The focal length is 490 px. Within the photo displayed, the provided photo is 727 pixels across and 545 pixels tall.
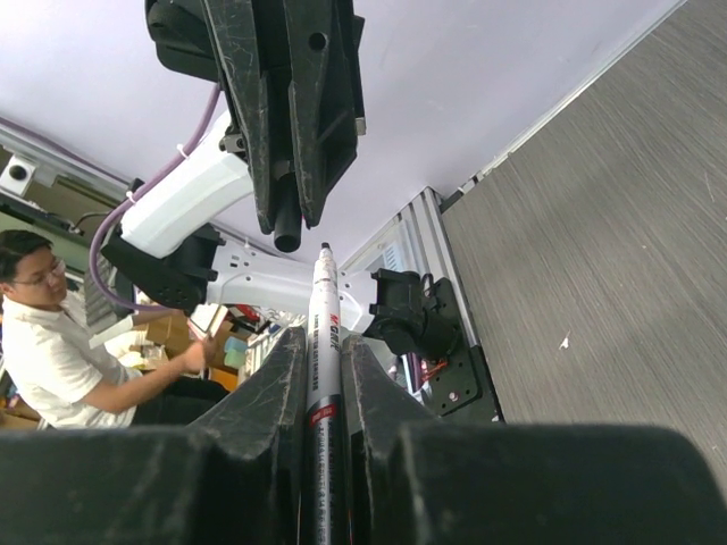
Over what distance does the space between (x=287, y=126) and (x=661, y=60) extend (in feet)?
1.876

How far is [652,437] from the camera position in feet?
0.116

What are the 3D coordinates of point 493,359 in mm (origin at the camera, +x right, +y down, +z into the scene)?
(160, 108, 615)

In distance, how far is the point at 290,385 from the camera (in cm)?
9.7

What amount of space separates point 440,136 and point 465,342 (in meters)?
0.349

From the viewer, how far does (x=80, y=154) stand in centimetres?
76.0

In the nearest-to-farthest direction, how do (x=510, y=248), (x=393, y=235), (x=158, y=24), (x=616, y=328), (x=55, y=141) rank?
(x=158, y=24)
(x=616, y=328)
(x=510, y=248)
(x=55, y=141)
(x=393, y=235)

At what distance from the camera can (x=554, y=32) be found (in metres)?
0.702

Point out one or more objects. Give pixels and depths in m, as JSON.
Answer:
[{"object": "marker", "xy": [324, 309], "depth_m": 0.148}]

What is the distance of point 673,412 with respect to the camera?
0.438 meters

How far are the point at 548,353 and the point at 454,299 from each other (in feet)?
0.561

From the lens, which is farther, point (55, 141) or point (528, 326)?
point (55, 141)

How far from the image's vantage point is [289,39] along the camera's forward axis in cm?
21.4

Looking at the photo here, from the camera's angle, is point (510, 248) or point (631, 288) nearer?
point (631, 288)

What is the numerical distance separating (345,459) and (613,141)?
0.631 meters

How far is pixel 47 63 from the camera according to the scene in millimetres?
653

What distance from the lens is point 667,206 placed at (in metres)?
0.522

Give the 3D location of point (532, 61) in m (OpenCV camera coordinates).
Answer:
(0.245, -0.307, 0.730)
